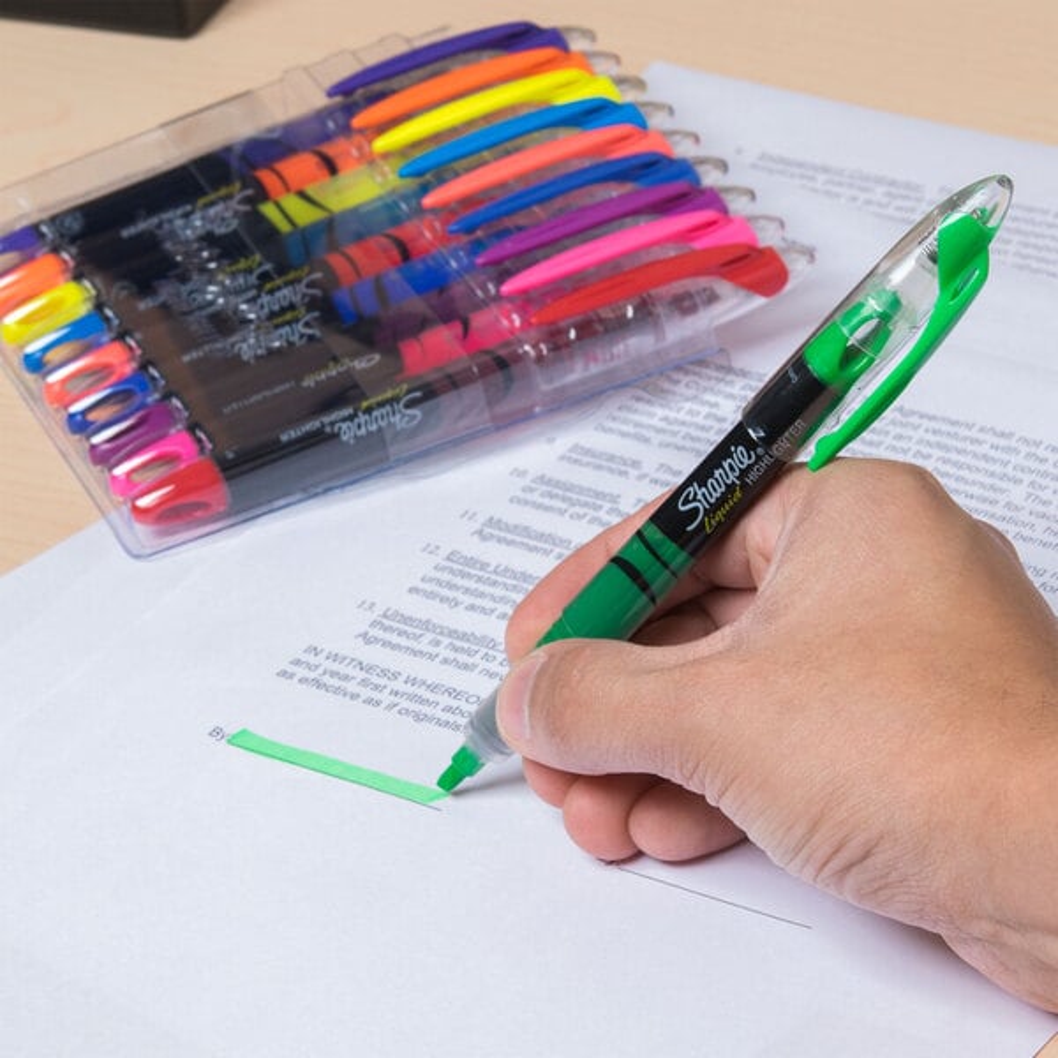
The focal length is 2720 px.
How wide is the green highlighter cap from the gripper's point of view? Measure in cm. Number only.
1.5
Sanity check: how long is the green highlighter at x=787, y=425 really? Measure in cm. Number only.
13.2
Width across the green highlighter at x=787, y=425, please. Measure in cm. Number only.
1.5
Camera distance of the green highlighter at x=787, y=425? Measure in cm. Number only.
43.4
